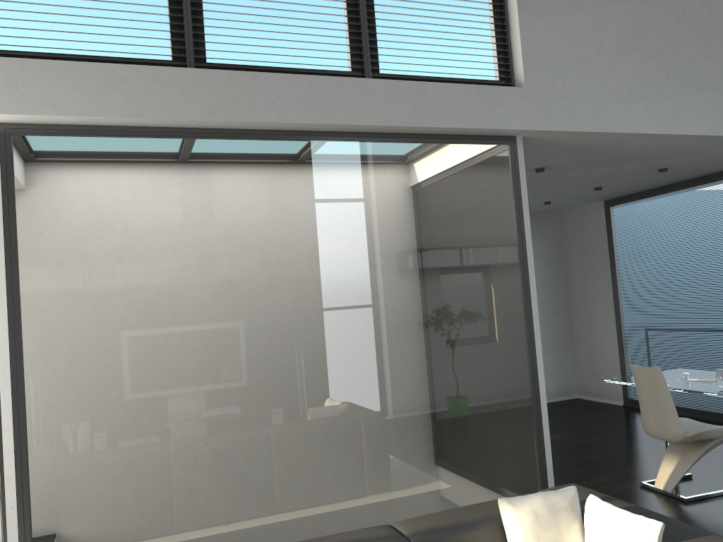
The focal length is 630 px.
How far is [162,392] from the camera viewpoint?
11.5ft

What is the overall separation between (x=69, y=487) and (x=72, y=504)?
94mm

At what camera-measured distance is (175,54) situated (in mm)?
3675

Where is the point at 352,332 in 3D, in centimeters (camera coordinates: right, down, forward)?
(-6, 39, 394)

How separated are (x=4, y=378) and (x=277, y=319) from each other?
1466 millimetres

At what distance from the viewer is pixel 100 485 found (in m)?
3.37

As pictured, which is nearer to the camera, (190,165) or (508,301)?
(190,165)

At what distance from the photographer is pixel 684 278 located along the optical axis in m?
7.18

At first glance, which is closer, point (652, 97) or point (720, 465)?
point (652, 97)

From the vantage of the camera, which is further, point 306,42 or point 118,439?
point 306,42

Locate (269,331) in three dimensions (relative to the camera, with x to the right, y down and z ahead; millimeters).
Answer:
(-552, 362, 3751)

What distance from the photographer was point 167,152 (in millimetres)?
3623

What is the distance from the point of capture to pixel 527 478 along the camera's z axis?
4298 mm

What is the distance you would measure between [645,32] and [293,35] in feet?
9.01

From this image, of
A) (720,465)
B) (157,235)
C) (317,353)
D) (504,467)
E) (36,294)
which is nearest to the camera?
(36,294)

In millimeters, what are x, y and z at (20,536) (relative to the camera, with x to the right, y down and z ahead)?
(-1750, 1366, 3216)

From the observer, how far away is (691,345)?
23.5 feet

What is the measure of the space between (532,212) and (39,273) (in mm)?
7060

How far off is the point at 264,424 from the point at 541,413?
1.95 m

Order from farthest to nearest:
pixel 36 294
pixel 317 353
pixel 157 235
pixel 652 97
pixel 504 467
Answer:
1. pixel 652 97
2. pixel 504 467
3. pixel 317 353
4. pixel 157 235
5. pixel 36 294

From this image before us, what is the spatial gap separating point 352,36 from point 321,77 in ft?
1.56

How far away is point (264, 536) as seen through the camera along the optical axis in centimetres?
365

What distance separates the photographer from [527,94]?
4.35 m
